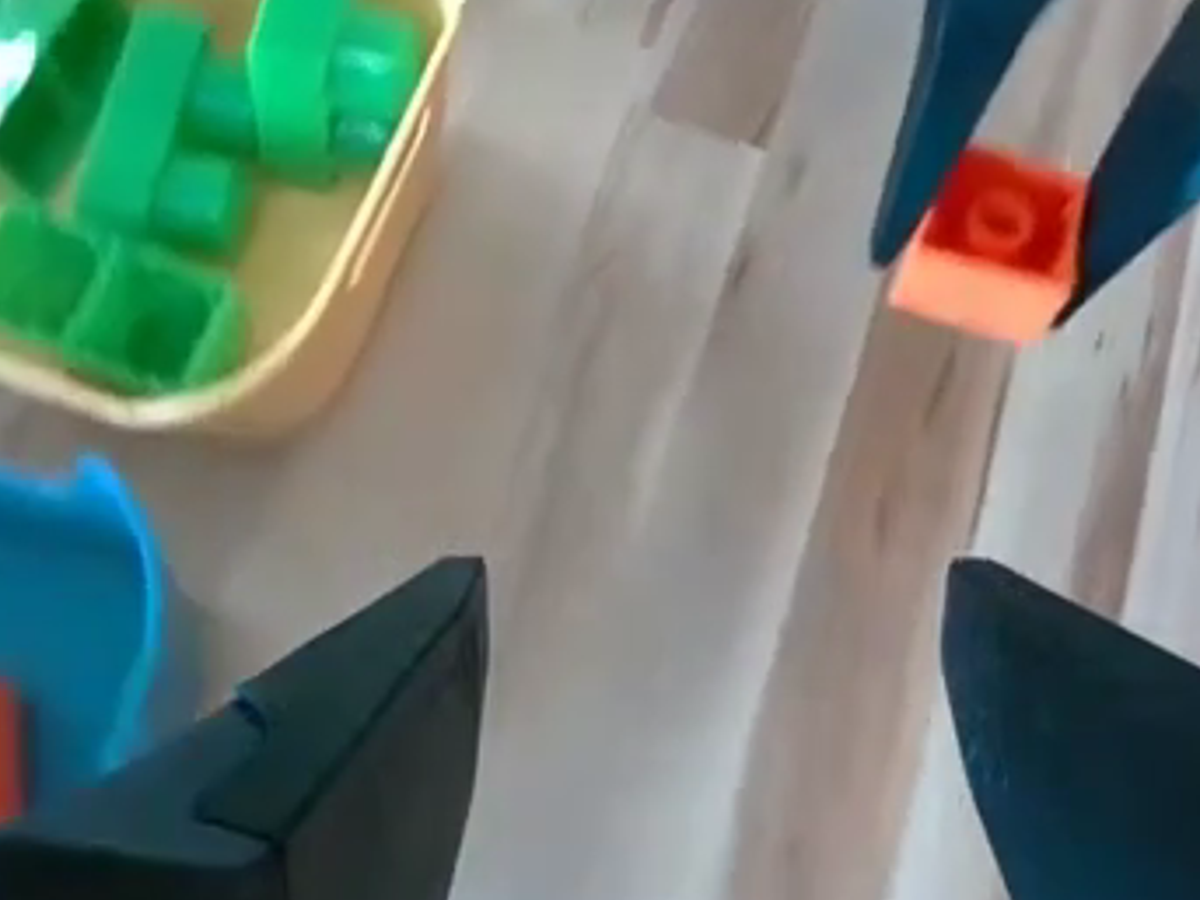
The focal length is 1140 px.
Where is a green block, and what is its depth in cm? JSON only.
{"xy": [29, 271], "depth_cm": 27.9}
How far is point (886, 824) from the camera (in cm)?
28.9
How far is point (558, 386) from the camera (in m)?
0.319
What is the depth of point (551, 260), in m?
0.331
